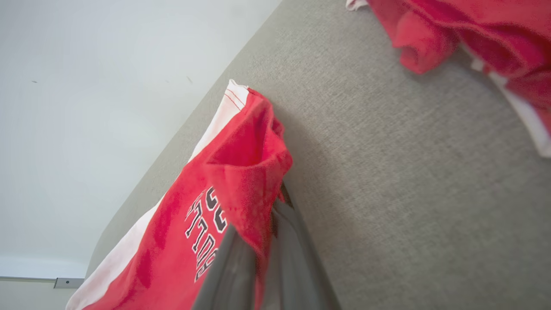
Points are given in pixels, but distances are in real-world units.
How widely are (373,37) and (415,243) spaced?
0.147 meters

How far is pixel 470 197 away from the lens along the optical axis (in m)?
0.087

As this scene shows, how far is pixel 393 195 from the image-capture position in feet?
0.353

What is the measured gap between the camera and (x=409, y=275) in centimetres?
9.2

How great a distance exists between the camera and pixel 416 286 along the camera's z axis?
8.9 cm

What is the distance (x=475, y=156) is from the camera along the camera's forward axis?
9.0cm

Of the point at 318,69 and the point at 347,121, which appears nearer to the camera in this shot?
the point at 347,121

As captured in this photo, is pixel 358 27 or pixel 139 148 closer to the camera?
pixel 358 27

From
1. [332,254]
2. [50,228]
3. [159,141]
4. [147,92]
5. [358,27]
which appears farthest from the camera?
[50,228]

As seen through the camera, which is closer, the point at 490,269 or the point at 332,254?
the point at 490,269

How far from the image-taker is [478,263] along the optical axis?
79 mm

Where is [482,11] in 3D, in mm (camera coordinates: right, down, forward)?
(80, -62, 76)

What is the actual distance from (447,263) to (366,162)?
6.1 cm

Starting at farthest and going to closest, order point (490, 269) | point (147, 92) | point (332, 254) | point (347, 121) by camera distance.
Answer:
point (147, 92), point (347, 121), point (332, 254), point (490, 269)

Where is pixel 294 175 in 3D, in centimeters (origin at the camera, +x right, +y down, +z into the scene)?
(1.3, 0.3, 15.8)

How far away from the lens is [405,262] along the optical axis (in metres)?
0.095

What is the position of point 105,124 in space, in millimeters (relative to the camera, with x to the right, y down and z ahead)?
(-401, -111, 482)

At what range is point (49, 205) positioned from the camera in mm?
609

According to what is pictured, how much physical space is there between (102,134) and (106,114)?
5.9cm

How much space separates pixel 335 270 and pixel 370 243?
0.078 feet

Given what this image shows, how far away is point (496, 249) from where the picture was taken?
77 millimetres

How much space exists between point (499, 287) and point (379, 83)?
12.0 centimetres

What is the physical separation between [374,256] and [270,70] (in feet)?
0.744
